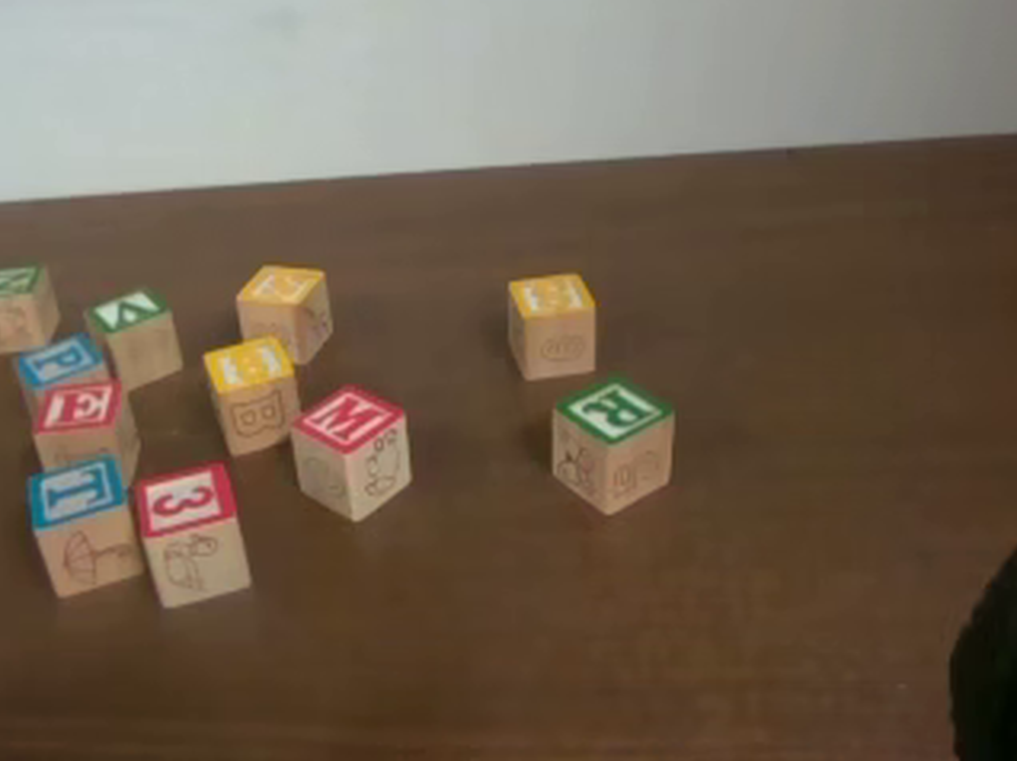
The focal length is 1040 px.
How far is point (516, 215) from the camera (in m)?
0.56
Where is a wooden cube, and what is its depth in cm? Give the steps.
Position in the image: (190, 522)
Edges: (176, 473), (207, 597)
Apparent size = √((207 - 176)² + (597 - 473)²) = 128 px
Physical size ≈ 4.1 cm
Depth = focal length · physical size / apparent size = 1040 · 4.1 / 128 = 33.3 cm
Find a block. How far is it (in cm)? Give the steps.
Position in the image: (615, 423)
Edges: (558, 472), (673, 414)
Apparent size = √((673 - 558)² + (472 - 414)²) = 129 px
Physical size ≈ 4.4 cm
Depth = focal length · physical size / apparent size = 1040 · 4.4 / 129 = 35.5 cm
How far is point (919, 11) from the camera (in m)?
0.57
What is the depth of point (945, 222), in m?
0.51
